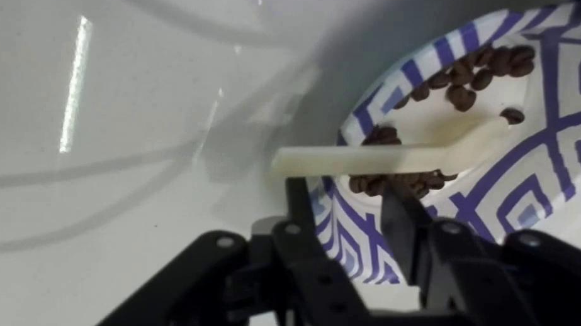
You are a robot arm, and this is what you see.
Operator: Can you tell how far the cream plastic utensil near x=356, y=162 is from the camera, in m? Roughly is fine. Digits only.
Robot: 0.17
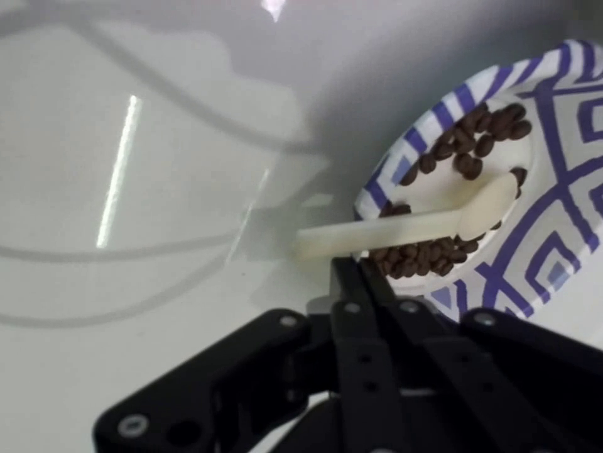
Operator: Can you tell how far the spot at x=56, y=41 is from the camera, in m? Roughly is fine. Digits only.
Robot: 0.14
